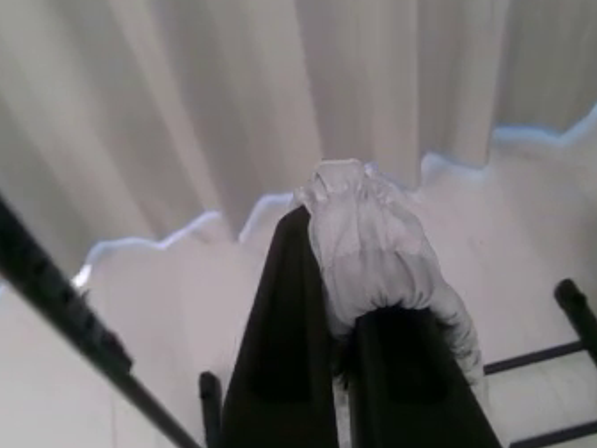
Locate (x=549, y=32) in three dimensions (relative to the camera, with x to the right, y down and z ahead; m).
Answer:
(0.503, -0.382, 1.177)

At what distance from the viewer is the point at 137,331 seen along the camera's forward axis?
1206mm

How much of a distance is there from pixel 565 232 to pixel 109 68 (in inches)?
38.21

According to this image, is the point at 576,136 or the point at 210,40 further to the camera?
the point at 576,136

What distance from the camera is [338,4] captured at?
1032 millimetres

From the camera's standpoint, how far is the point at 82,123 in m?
1.074

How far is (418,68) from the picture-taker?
3.666 ft

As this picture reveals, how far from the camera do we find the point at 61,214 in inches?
48.81

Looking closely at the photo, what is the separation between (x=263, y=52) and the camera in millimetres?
1073

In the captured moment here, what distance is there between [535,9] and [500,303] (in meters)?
0.575

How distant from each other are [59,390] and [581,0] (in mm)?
1279

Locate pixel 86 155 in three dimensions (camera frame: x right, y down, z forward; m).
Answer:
(-0.426, -0.137, 1.145)

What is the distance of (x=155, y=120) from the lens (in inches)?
44.15

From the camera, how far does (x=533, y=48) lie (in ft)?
3.958

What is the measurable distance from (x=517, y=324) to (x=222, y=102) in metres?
0.713

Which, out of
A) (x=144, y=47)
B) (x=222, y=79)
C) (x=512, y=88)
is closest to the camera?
(x=144, y=47)

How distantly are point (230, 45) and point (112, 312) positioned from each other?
61.8 cm

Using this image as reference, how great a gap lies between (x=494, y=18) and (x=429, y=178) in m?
0.397

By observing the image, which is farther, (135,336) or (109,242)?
(109,242)

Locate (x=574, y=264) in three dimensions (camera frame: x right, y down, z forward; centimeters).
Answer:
(56.1, 8.2, 118.4)

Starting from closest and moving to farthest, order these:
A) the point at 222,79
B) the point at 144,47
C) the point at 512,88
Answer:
the point at 144,47 < the point at 222,79 < the point at 512,88

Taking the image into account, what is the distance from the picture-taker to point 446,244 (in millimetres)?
1244

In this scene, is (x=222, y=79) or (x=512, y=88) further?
(x=512, y=88)
